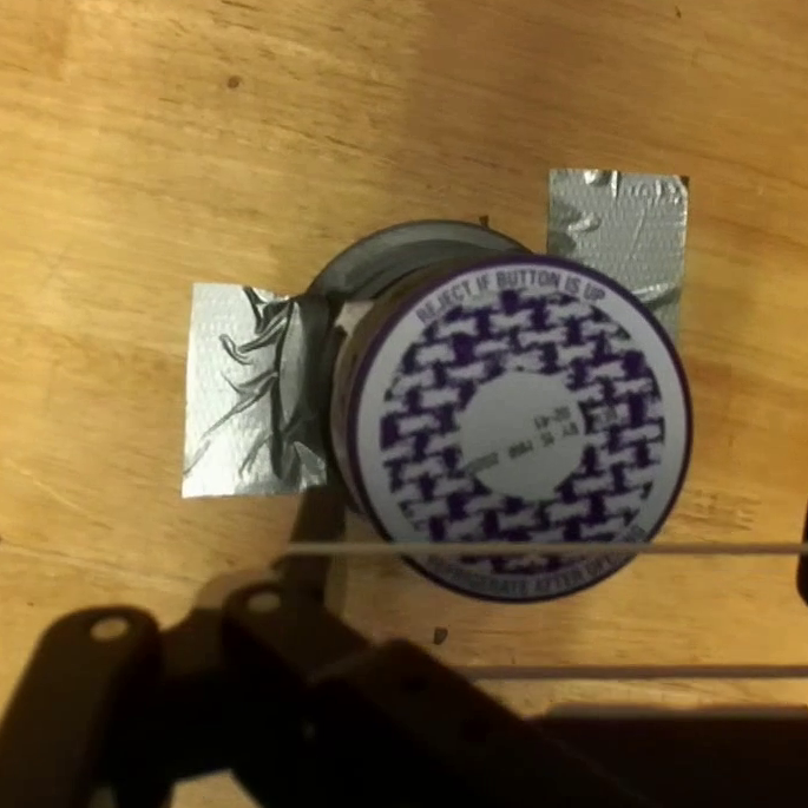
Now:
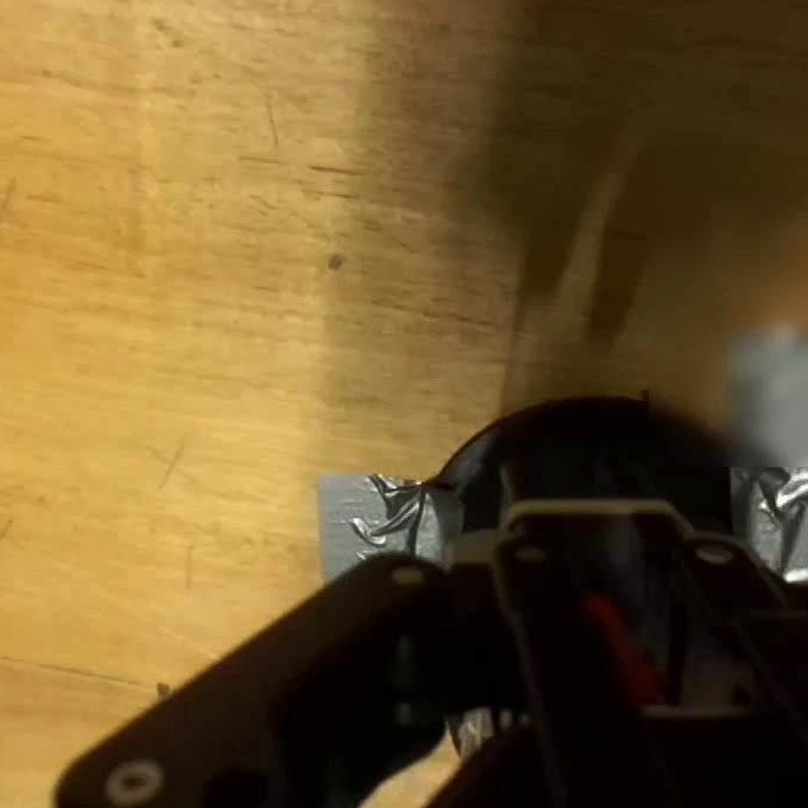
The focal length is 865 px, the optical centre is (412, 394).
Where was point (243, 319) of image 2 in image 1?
[146, 127]
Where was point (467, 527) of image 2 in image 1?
[333, 340]
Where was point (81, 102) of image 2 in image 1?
out of view
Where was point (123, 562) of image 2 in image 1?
out of view
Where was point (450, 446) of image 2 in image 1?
[318, 261]
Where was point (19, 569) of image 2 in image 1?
out of view
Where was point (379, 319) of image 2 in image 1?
[266, 136]
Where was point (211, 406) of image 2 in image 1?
[103, 209]
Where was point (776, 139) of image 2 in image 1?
[572, 17]
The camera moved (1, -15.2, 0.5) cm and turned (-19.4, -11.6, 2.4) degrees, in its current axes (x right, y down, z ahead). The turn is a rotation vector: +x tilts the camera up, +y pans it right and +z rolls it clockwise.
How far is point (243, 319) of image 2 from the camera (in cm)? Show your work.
In image 1: (146, 127)
Lens distortion: small
With the camera's turn undone = (146, 127) rotated by (19.4, 11.6, -2.4) degrees = (281, -214)
Disparity in y = -214 − 319 = -533 px
Pixels from centre = -214 − 394 = -608 px
Depth = (focal length × move down − pixels from centre × move ahead) / disparity = (865 × (-15.2) − (-608) × 0.5) / (-533) = (-13148 − (-304)) / (-533) = -12844 / (-533) = 24.1 cm
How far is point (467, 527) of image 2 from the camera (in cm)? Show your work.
In image 1: (333, 340)
Lens distortion: small
With the camera's turn undone = (333, 340) rotated by (19.4, 11.6, -2.4) degrees = (502, 26)
Disparity in y = 26 − 527 = -501 px
Pixels from centre = 26 − 394 = -368 px
Depth = (focal length × move down − pixels from centre × move ahead) / disparity = (865 × (-15.2) − (-368) × 0.5) / (-501) = (-13148 − (-184)) / (-501) = -12964 / (-501) = 25.9 cm
